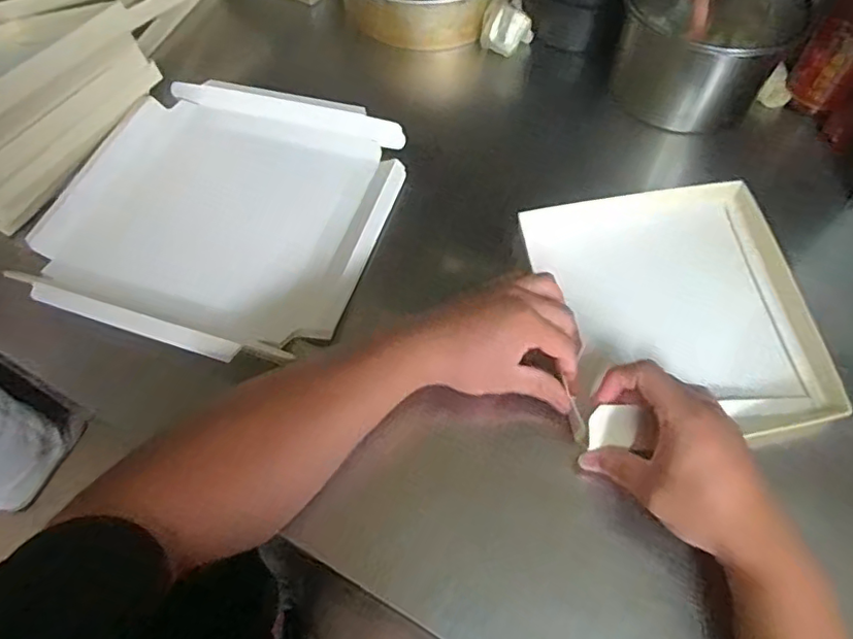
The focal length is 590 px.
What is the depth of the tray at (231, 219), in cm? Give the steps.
Edges: (81, 166), (368, 262)
Physical size ≈ 32.0 cm
Apparent size = √((368 - 81)² + (262 - 166)²) = 303 px
Depth = focal length · physical size / apparent size = 590 · 32.0 / 303 = 62.3 cm
